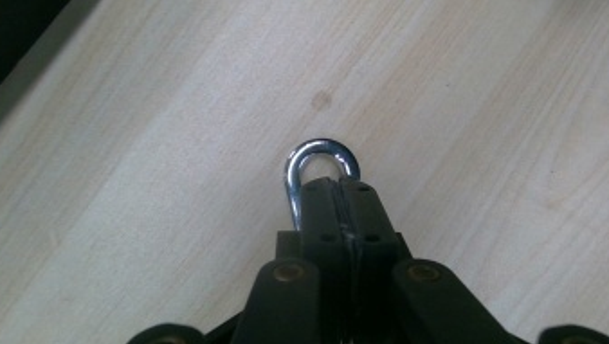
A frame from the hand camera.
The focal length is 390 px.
The spot at [163, 310] — depth? A rough figure will do.

12 cm

Point to a small metal hook, then give the depth in cm.

[321, 162], 13 cm

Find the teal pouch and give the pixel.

can't see any teal pouch

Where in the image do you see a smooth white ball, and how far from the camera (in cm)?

no smooth white ball visible

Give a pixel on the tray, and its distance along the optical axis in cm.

can't see any tray

